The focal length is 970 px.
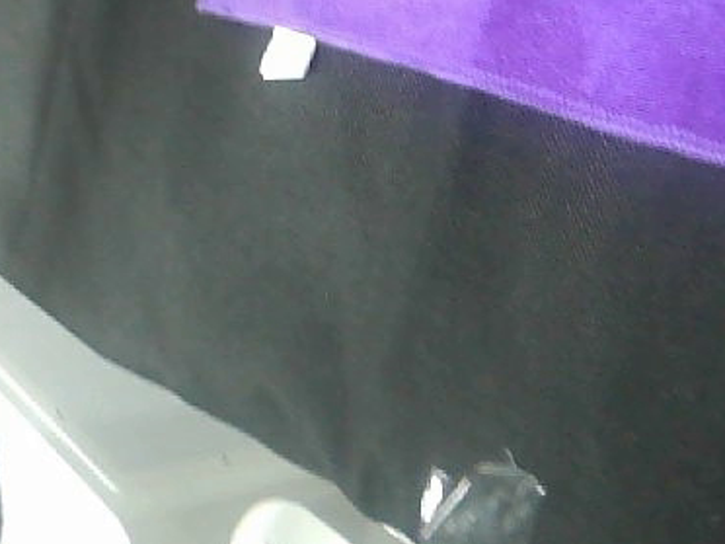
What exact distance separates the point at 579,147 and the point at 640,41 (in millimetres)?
36

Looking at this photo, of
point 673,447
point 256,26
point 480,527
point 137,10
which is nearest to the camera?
point 673,447

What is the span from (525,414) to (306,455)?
10.5 centimetres

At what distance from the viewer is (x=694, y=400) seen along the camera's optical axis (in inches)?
11.08

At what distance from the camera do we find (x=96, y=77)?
0.50 m

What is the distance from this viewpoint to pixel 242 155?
0.42 m

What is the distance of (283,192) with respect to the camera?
1.308 feet

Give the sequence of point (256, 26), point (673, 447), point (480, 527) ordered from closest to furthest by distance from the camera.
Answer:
point (673, 447) → point (480, 527) → point (256, 26)

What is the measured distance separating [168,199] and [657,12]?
25.0 centimetres

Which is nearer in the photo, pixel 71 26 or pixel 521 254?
pixel 521 254

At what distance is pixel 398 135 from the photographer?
35.4 centimetres

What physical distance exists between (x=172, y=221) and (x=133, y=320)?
5.7cm

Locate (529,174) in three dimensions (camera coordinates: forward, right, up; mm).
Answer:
(315, 54, 32)

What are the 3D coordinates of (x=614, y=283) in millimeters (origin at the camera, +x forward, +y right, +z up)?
(296, 76, -3)

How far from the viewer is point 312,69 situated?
0.39m

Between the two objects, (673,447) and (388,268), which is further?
(388,268)

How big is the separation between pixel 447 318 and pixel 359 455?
0.217 ft

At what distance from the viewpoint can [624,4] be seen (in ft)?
0.96

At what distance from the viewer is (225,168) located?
427mm

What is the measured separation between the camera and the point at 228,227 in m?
0.42

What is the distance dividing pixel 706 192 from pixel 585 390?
7.1cm

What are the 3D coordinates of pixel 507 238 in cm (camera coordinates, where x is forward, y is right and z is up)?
(32.1, 4.8, 1.1)

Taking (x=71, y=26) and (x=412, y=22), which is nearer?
(x=412, y=22)
